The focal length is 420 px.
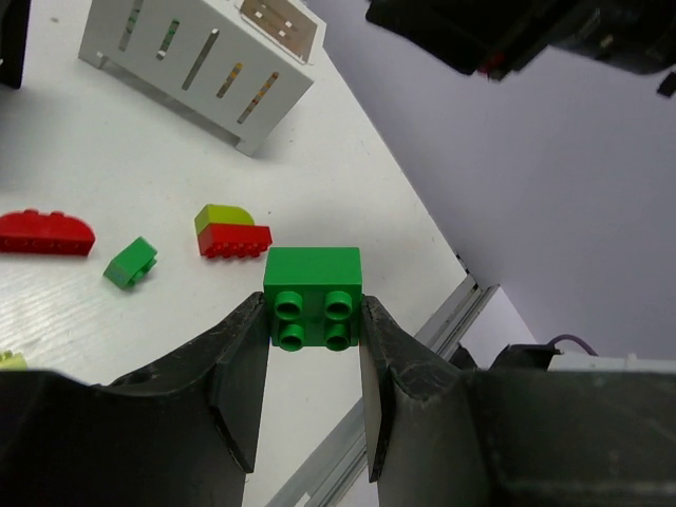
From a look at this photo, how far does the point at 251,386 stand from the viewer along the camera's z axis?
11.2 centimetres

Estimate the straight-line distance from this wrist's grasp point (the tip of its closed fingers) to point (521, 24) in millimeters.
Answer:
210

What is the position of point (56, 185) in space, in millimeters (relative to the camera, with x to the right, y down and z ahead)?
(-225, -59, 338)

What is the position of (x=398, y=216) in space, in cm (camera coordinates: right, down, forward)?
(10.2, -6.2, 61.8)

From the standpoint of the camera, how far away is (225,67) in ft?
1.268

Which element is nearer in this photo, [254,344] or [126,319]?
[254,344]

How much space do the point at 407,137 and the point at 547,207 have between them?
0.250 meters

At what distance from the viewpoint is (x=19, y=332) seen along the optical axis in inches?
11.28

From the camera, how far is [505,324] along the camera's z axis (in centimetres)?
68.2

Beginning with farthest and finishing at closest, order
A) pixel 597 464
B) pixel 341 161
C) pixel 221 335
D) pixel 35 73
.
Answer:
pixel 341 161, pixel 35 73, pixel 221 335, pixel 597 464

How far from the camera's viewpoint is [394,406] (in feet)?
0.230

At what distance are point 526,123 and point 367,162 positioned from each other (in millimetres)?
236

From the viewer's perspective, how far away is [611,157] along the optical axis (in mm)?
552

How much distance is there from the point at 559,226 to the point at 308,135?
1.307ft

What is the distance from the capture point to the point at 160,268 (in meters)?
0.366

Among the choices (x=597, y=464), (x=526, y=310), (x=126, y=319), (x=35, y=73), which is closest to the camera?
(x=597, y=464)

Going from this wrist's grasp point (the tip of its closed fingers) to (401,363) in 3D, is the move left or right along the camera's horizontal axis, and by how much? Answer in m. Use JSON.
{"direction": "right", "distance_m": 0.020}

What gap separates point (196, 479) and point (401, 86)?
27.55 inches

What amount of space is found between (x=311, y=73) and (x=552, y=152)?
1.288 ft

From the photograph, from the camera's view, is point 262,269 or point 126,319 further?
point 262,269

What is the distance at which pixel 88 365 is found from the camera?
0.999 feet

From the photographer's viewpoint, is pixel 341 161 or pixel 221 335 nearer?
pixel 221 335

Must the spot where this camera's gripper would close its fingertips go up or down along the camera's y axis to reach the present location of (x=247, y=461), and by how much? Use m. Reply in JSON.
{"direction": "down", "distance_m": 0.036}

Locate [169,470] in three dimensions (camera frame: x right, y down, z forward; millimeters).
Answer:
(-24, 32, 62)

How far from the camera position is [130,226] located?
363 mm

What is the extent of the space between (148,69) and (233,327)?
38.2 cm

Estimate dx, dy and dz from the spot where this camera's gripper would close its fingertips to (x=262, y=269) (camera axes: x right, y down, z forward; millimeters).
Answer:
(-65, -4, 283)
